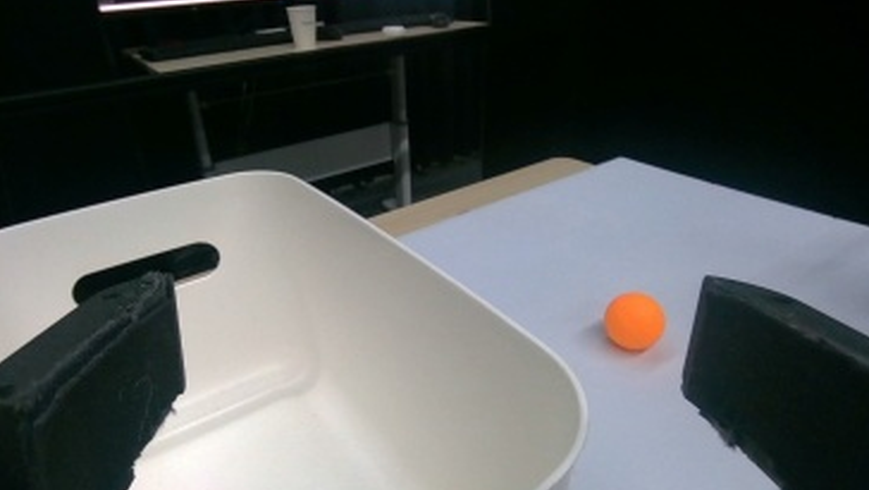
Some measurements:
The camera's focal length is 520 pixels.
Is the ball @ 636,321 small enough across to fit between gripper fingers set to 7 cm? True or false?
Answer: true
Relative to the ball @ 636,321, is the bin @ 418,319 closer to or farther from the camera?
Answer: closer
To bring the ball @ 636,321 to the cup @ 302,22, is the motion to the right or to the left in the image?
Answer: left
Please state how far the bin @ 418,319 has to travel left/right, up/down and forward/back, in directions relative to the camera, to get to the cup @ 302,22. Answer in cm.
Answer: 25.9 cm to the left, then 70.5 cm up, then 126.5 cm forward
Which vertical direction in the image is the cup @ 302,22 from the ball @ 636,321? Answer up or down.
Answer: up
